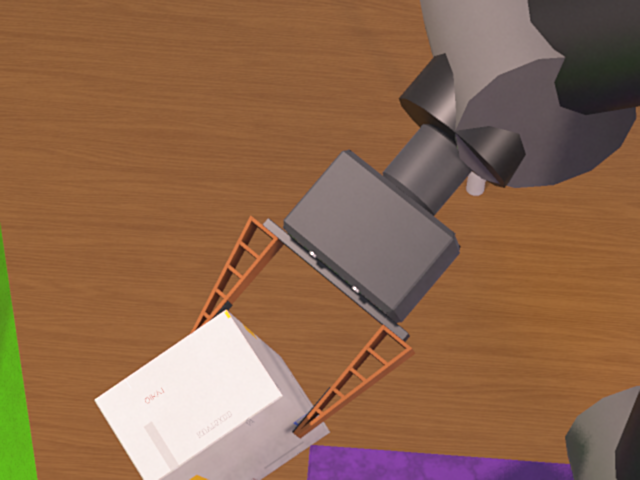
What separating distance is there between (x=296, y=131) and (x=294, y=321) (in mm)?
397

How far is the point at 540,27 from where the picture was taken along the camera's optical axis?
1040 mm

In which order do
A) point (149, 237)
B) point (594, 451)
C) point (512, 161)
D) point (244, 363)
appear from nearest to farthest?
1. point (244, 363)
2. point (512, 161)
3. point (594, 451)
4. point (149, 237)

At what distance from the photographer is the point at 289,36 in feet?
10.176

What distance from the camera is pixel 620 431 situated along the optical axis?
1233mm

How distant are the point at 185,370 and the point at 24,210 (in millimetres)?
1849

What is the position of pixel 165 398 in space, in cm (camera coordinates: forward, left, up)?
(100.9, 8.6, -8.8)

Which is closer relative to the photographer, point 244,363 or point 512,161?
point 244,363

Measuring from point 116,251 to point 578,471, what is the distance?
5.224 feet

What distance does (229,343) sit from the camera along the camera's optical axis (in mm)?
1010

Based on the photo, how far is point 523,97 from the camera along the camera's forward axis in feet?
3.435

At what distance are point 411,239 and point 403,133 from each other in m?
1.895

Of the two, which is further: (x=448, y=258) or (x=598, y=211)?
(x=598, y=211)

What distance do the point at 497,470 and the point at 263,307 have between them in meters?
1.317

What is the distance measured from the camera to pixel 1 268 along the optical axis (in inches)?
50.30

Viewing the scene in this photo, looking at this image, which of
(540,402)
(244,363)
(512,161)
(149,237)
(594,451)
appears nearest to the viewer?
(244,363)

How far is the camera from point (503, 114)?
1.055 metres

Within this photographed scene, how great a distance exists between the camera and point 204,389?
1006mm

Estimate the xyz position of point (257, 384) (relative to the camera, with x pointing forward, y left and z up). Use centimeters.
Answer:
(100.2, 3.5, -8.0)

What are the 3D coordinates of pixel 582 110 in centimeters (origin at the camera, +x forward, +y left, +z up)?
(105.8, -15.3, 7.6)

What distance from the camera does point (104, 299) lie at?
2703 millimetres

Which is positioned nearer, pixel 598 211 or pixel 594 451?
pixel 594 451

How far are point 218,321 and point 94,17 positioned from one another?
2.171 metres
